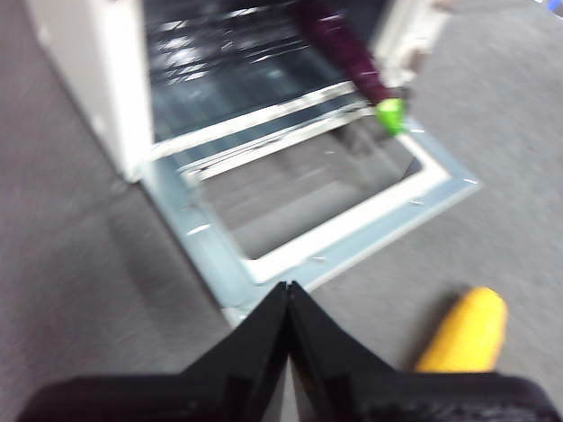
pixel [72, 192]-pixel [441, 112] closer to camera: Pixel [72, 192].
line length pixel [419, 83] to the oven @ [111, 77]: 436 mm.
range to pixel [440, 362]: 317 mm.
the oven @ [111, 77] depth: 259 mm.
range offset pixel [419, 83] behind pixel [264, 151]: 176 mm.
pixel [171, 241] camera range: 363 mm.
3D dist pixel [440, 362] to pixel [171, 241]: 243 mm.
